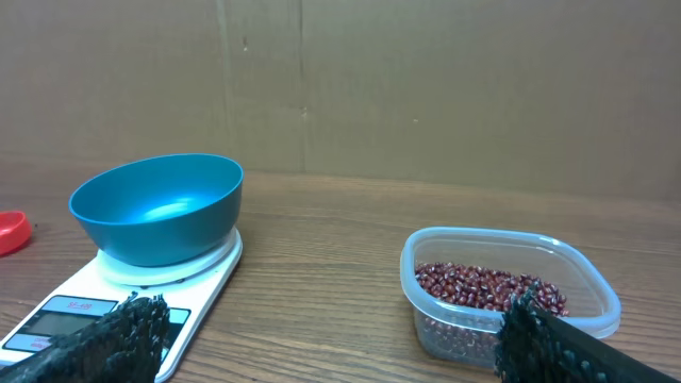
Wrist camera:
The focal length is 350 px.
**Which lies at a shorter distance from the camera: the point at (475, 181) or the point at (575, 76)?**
The point at (575, 76).

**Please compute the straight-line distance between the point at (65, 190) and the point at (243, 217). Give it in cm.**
About 33.8 centimetres.

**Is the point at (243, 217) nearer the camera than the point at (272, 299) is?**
Nope.

